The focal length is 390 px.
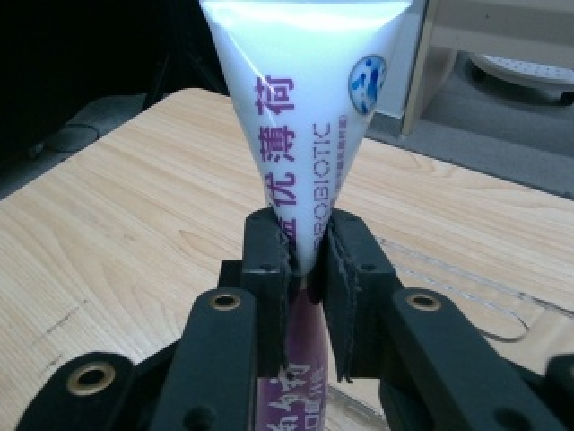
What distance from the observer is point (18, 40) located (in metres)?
1.108

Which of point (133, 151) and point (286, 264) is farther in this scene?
point (133, 151)

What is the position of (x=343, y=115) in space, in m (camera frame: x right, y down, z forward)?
(0.011, -0.020, 0.078)

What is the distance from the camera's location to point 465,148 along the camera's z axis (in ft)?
4.332

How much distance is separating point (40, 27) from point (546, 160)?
1.622m

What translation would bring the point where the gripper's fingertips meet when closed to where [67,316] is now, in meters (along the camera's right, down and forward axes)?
(-0.144, 0.059, 0.130)

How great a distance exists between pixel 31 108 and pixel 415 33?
4.057 ft

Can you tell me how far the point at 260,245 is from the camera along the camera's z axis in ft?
0.279

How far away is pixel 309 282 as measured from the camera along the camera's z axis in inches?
3.76

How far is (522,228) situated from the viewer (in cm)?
28.9

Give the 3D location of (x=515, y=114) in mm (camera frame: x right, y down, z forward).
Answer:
(832, -370, 1459)

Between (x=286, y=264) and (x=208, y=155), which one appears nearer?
(x=286, y=264)

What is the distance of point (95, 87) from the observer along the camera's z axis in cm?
139.2

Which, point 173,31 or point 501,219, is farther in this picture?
point 173,31

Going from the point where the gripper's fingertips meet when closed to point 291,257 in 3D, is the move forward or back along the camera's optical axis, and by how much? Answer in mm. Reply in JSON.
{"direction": "back", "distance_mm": 19}

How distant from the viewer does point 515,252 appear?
0.901 feet

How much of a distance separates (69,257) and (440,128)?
137.1cm

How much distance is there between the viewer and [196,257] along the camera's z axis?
27.3 cm

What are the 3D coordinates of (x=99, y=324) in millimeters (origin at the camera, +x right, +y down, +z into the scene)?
(-118, 68, 239)

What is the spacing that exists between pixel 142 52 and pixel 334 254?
4.993 feet

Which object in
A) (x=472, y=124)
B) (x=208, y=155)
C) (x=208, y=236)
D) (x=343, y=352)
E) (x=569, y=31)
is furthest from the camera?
(x=472, y=124)

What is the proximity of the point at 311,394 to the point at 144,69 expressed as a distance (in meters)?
1.523

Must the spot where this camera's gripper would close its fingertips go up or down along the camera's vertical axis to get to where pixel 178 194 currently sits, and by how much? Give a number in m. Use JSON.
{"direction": "up", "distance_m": 0.024}

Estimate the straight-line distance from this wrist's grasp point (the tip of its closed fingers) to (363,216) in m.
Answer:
0.197

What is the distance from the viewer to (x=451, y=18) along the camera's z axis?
1.102m

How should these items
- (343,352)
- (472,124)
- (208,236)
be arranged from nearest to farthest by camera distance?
(343,352) < (208,236) < (472,124)

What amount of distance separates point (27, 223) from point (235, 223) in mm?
169
